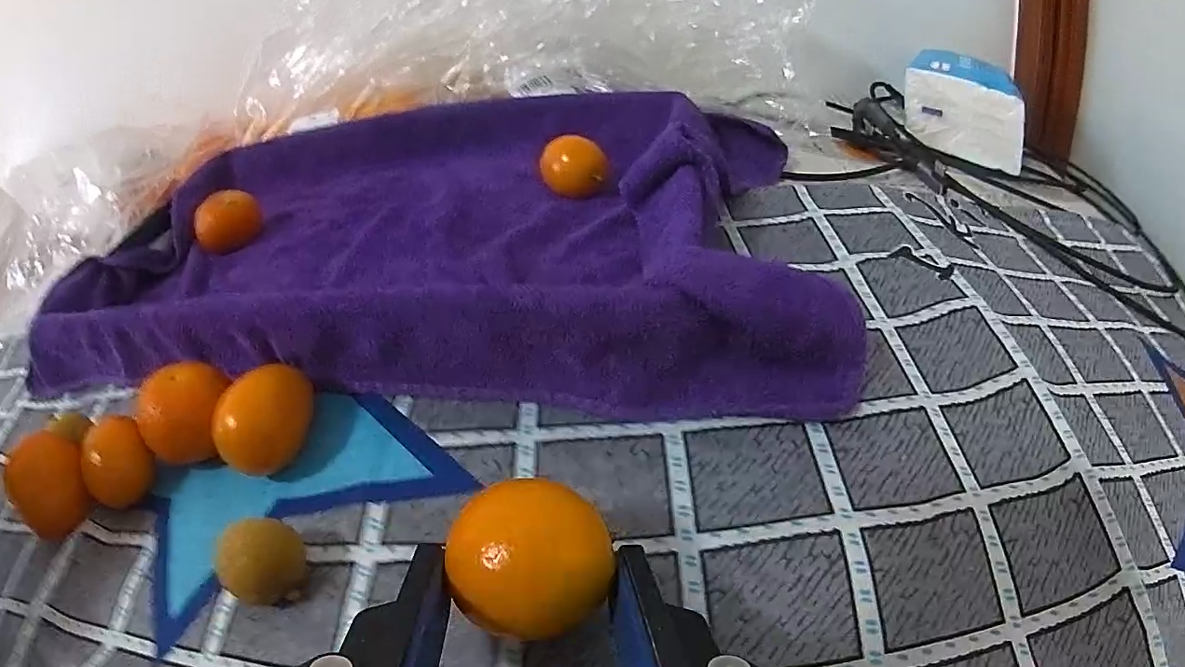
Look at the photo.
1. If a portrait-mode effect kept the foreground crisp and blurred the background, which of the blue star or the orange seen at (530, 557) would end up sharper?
the orange
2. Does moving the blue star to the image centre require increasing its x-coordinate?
yes
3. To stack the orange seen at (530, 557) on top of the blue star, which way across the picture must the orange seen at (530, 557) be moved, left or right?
left
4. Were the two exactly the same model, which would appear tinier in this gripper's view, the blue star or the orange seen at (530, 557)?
the blue star
